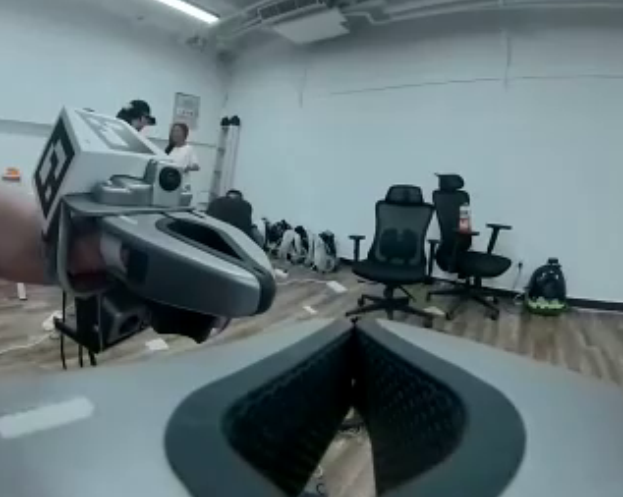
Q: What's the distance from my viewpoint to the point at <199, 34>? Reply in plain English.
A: Depth: 348 centimeters.
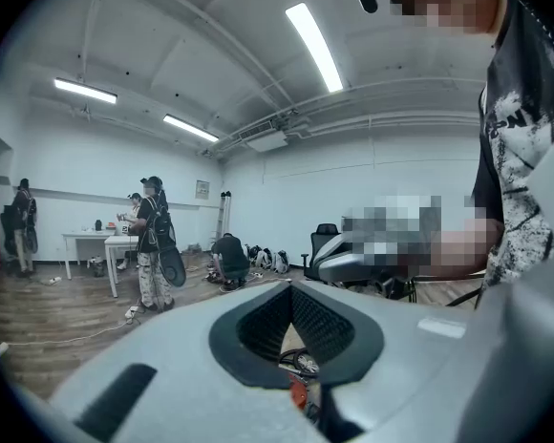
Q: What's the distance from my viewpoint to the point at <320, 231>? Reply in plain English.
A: Depth: 230 centimeters.
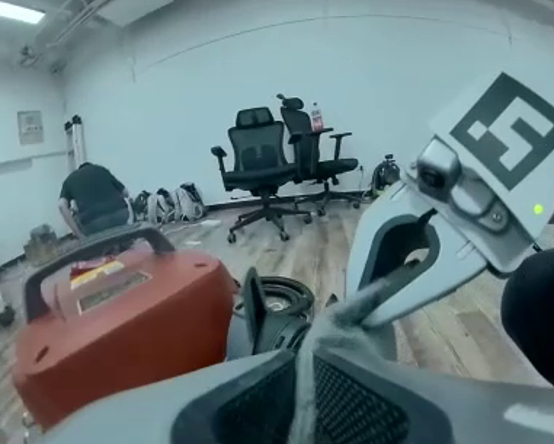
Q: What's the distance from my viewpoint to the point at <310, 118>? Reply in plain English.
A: Depth: 230 centimeters.
